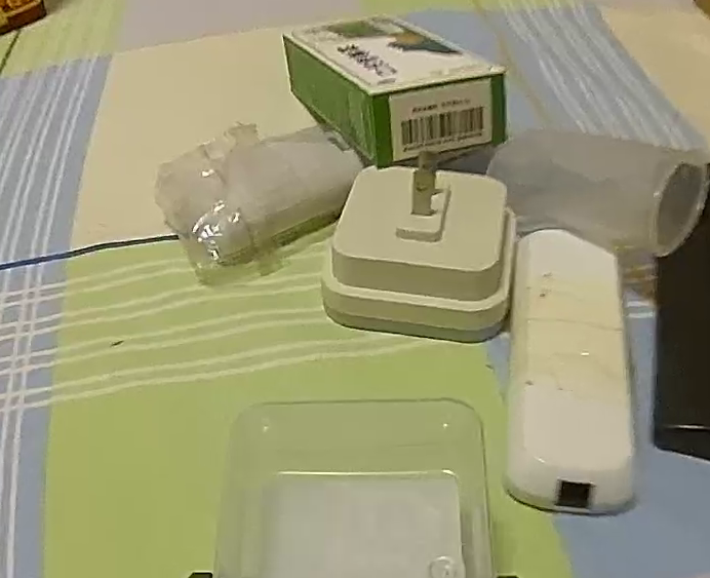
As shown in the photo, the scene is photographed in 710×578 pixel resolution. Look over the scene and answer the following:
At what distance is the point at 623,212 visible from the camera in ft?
0.849

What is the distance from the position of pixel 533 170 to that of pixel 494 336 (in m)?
0.069

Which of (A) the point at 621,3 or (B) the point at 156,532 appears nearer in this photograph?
(B) the point at 156,532

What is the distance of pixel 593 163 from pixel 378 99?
0.083 m

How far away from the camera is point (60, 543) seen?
0.658ft

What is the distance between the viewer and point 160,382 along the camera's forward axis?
0.242 meters

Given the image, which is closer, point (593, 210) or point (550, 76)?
point (593, 210)

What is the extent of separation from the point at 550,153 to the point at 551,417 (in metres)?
0.115

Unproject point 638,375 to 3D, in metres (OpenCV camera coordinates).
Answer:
(0.094, 0.027, 0.240)

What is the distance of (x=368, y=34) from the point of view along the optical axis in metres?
0.334

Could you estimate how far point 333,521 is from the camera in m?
0.144

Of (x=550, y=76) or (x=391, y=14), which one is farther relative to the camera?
(x=391, y=14)

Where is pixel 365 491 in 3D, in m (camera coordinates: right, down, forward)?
(0.002, 0.040, 0.149)

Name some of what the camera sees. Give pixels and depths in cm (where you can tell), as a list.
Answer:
- green box (397, 94): 26.8 cm
- white adapter stick (572, 377): 22.0 cm
- frosted plastic cup (602, 202): 26.4 cm
- white plug charger (423, 254): 24.3 cm
- crumpled clear wrapper (243, 202)
- black remote (705, 325): 24.3 cm

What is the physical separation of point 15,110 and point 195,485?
0.842 feet

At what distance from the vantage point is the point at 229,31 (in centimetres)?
41.9

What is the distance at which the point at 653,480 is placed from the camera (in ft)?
0.692

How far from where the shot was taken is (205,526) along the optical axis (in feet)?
0.671
